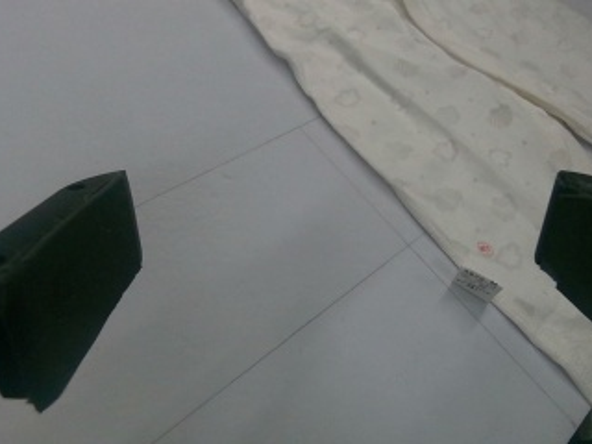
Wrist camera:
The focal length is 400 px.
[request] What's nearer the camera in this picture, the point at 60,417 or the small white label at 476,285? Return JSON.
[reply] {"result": "point at 60,417"}
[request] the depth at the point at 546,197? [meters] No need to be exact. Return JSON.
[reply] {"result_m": 0.23}
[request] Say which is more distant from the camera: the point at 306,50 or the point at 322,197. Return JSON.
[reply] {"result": "point at 306,50"}
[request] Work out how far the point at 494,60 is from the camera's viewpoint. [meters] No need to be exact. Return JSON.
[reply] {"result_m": 0.28}
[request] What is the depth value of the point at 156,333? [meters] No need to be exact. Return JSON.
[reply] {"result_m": 0.17}
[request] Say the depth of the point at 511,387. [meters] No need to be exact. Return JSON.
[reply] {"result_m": 0.17}
